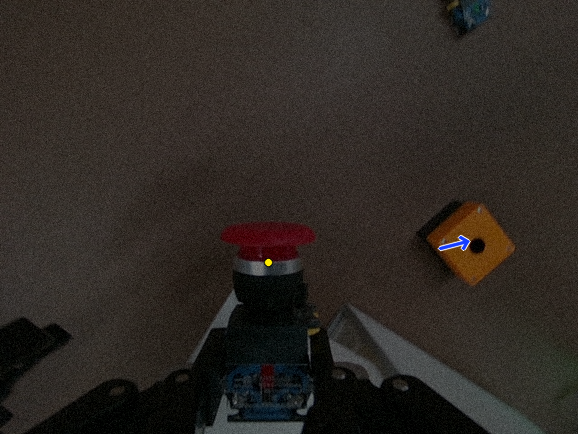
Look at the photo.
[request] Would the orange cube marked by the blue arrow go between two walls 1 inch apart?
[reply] No.
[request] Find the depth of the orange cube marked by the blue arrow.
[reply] 16.9 inches.
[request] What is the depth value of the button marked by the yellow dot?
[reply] 5.3 inches.
